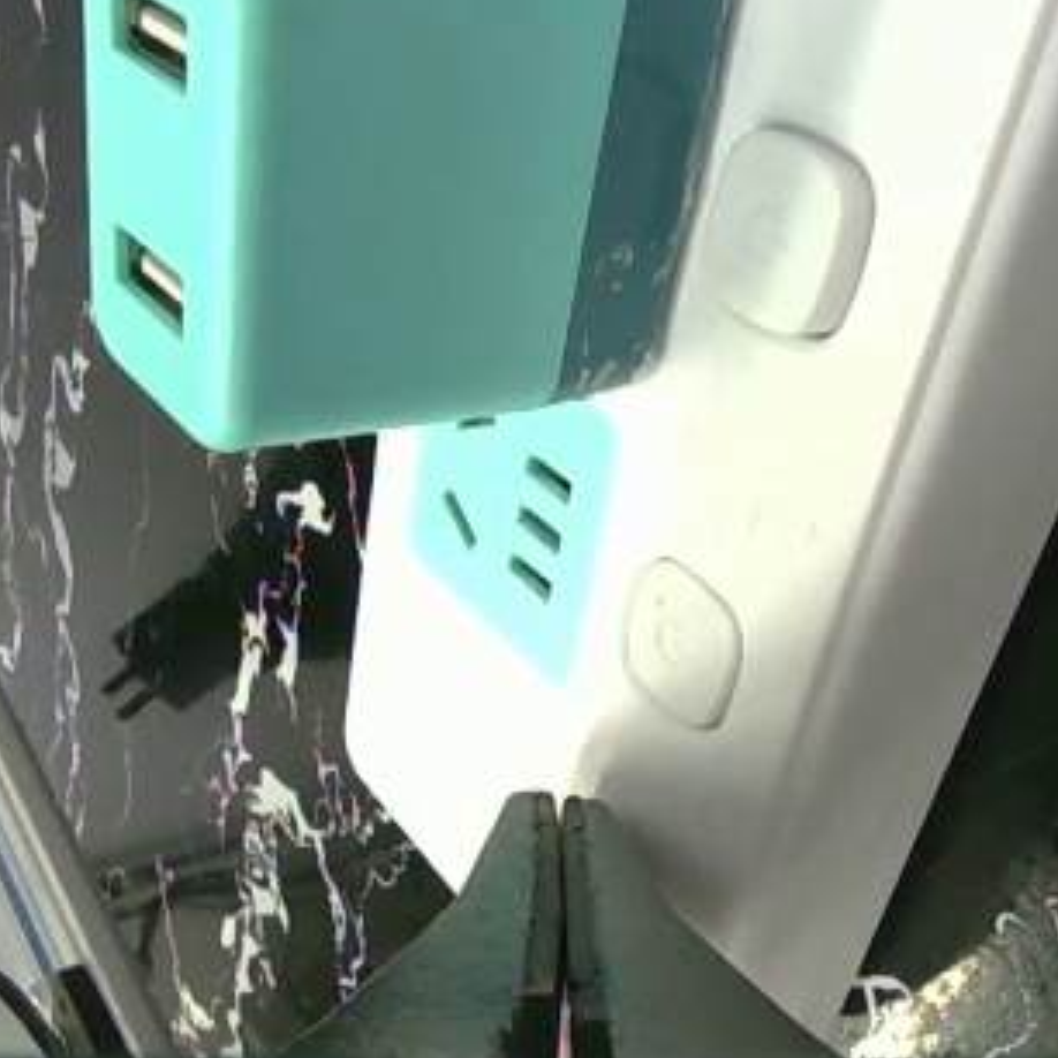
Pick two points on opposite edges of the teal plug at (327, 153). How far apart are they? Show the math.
Real span ≈ 5.0 cm
Edges: (83, 138), (701, 178)
Apparent span = √((701 - 83)² + (178 - 138)²) = 619 px
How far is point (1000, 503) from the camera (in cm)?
11.7
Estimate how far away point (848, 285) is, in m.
0.106
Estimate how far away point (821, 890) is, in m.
0.138
